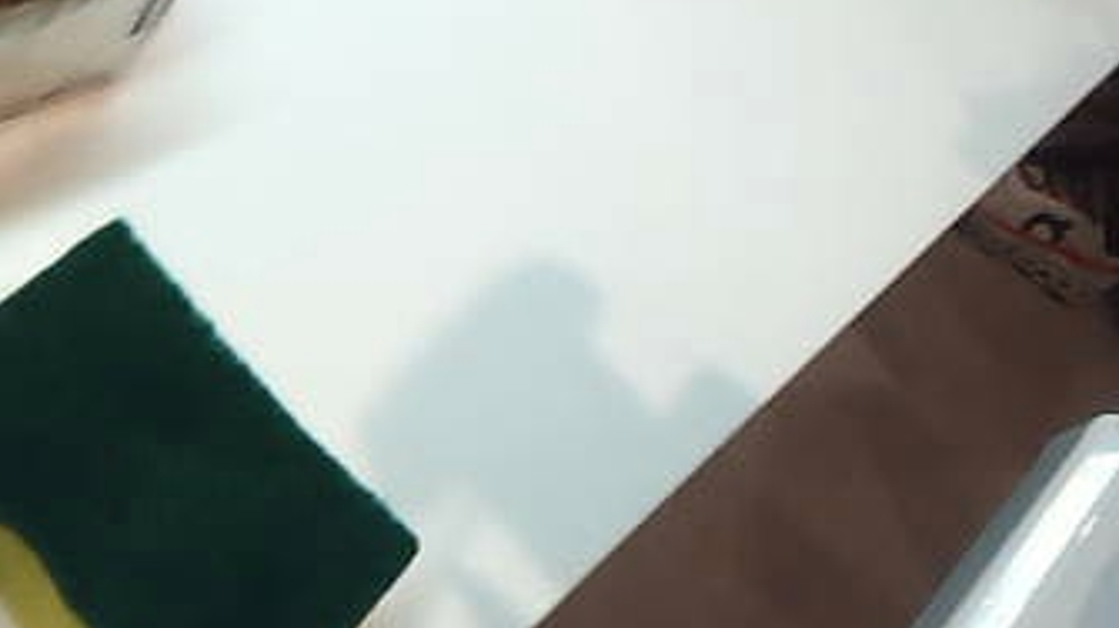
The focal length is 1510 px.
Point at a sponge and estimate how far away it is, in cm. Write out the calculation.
Location: (182, 556)
Edge pixels: (17, 622), (269, 392)
Span in the image = √((269 - 17)² + (622 - 392)²) = 341 px
Physical span ≈ 6.9 cm
Depth = focal length × physical span / span in the image = 1510 × 6.9 / 341 = 30.6 cm
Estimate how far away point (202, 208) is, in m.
0.39
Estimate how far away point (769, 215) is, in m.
0.51
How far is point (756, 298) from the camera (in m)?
0.49
